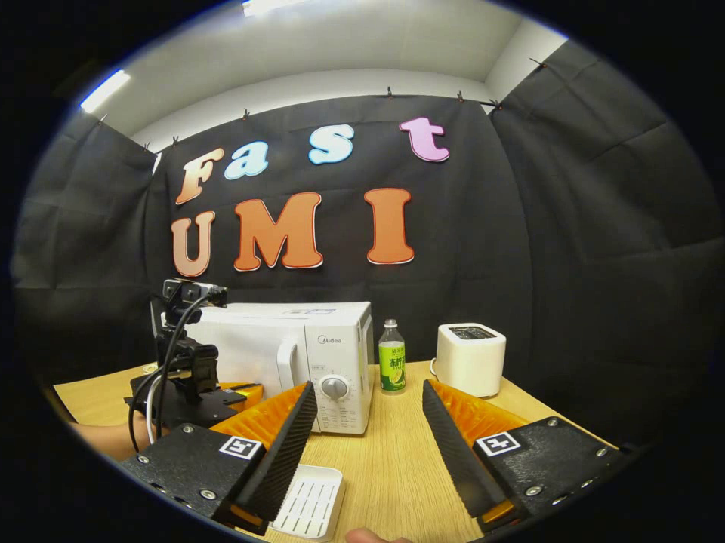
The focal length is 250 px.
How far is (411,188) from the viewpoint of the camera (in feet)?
2.61

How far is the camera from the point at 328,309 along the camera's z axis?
1.499 feet

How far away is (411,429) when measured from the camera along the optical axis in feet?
1.15

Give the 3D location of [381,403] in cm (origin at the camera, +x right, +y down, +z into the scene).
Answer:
(4.1, 34.3, 47.1)

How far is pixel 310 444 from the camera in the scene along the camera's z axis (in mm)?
312

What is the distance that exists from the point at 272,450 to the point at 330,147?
992 mm

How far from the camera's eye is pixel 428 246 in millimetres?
778

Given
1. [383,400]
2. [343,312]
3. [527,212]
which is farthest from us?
[527,212]

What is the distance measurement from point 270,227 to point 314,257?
0.21m

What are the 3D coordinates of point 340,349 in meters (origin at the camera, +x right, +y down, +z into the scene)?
(-0.032, 0.128, 0.328)

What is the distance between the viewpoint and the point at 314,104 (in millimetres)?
853

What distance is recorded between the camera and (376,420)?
39.8 cm

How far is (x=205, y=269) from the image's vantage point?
823 mm

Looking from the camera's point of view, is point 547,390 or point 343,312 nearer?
point 343,312

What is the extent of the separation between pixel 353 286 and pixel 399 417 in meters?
0.49

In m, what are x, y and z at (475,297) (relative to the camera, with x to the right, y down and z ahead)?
(0.386, 0.099, 0.754)

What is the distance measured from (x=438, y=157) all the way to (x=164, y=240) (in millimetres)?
1248

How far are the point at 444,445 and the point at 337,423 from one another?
1.060 ft

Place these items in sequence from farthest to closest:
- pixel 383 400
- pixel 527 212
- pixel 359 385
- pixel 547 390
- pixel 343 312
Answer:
pixel 527 212, pixel 547 390, pixel 383 400, pixel 343 312, pixel 359 385

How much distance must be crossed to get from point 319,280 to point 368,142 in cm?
62.8

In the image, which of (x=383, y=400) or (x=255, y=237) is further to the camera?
(x=255, y=237)

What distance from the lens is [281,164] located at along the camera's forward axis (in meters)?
0.83
